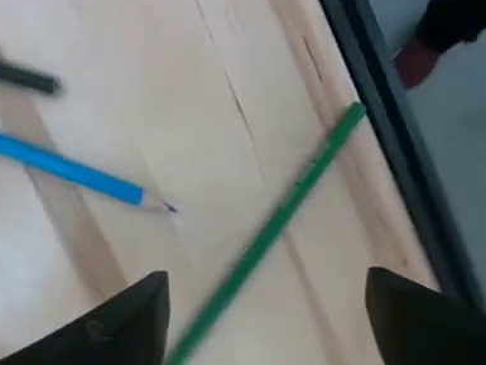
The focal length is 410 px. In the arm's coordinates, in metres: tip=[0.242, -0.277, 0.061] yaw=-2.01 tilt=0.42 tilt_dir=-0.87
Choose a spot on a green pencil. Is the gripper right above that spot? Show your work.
Green pencil: at (263, 244)
Spot straight below the gripper: (224, 265)
Gap right in the image: about 0.017 m
Gap up in the image: about 0.009 m
Image right, in the arm's axes = (cos(yaw), sin(yaw)) = (cos(-2.01), sin(-2.01)) = (-0.425, -0.905)
Image up, in the arm's axes = (-sin(yaw), cos(yaw)) = (0.905, -0.425)
Move = gap right * image right + gap up * image up = 0.017 * (-0.425, -0.905) + 0.009 * (0.905, -0.425) = (0.001, -0.019) m
Target = tip + move = (0.242, -0.277) + (0.001, -0.019) = (0.243, -0.296) m
Distance to move = sqrt(0.001^2 + (-0.019)^2) = 0.019 m
Lined up (within 0.02 m)? 0.019 < 0.02, so yes
